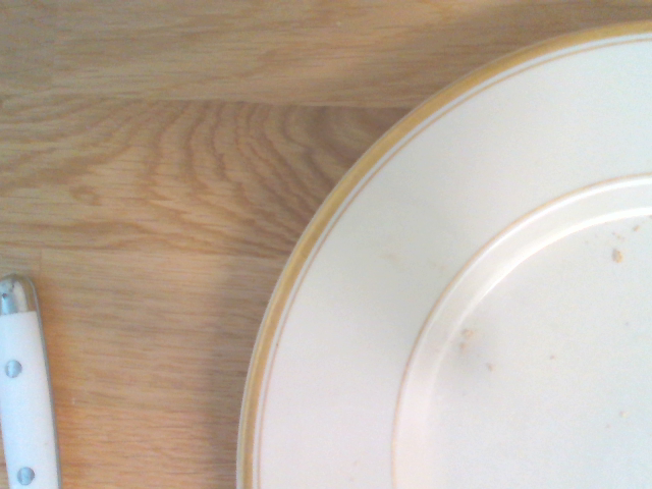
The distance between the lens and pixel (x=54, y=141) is 0.20 m.
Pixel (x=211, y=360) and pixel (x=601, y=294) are 0.12 m apart.
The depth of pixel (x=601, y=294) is 0.19 m.
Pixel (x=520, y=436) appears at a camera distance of 0.19 m.
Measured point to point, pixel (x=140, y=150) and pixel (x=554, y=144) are 0.13 m apart.
